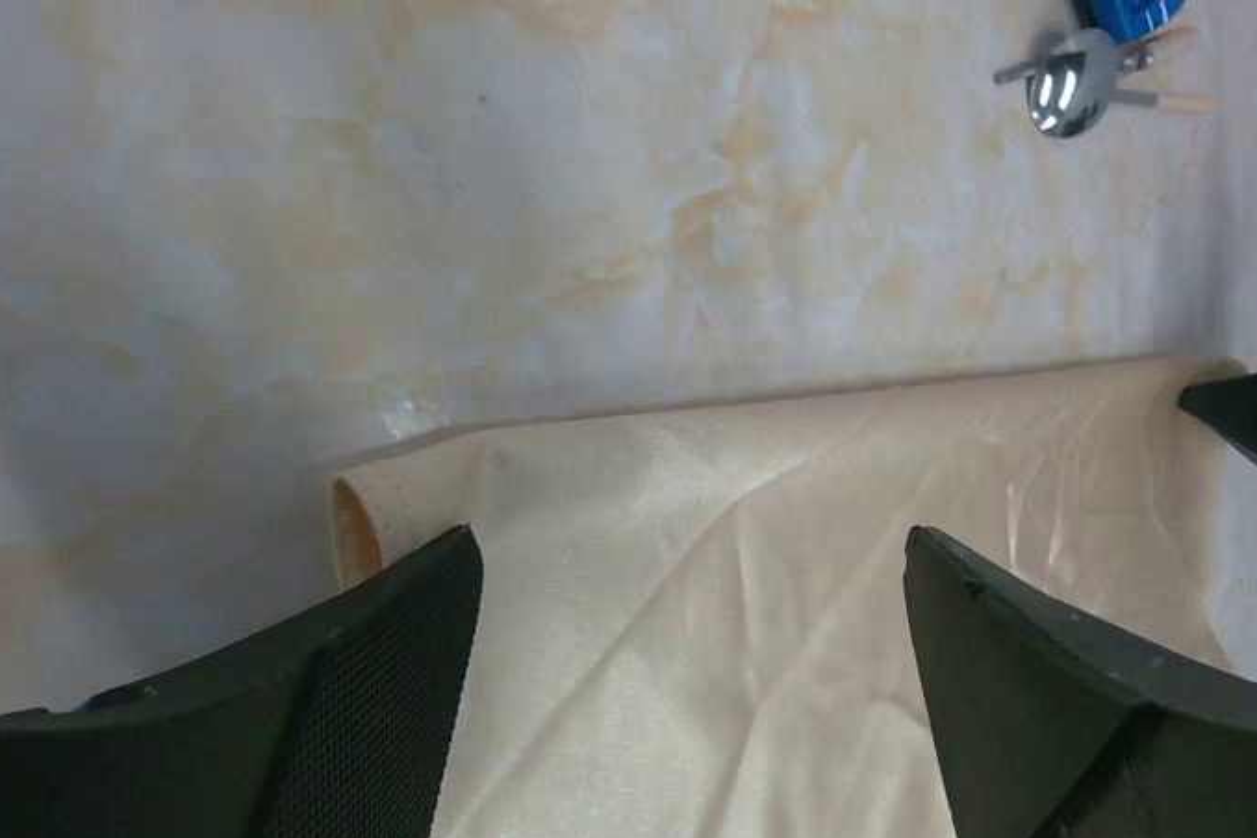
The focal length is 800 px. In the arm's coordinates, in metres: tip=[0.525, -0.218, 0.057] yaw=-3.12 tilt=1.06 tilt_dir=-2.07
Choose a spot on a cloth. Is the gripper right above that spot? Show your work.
Cloth: pixel (692, 751)
Spot straight below the gripper: (590, 533)
Offset right in the picture ≈ 0.034 m
Offset up in the picture ≈ -0.058 m
Picture right, in the arm's axes = (cos(yaw), sin(yaw)) = (cos(-3.12), sin(-3.12)) = (-1.000, -0.022)
Picture up, in the arm's axes = (-sin(yaw), cos(yaw)) = (0.022, -1.000)
Move = offset right × picture right + offset up × picture up = 0.034 × (-1.000, -0.022) + (-0.058) × (0.022, -1.000) = (-0.035, 0.057) m
New position = tip + move = (0.525, -0.218) + (-0.035, 0.057) = (0.490, -0.161) m
Length of the move = √((-0.035)² + 0.057²) = 0.067 m
Lined up (within 0.02 m)? 0.067 ≥ 0.02, so no
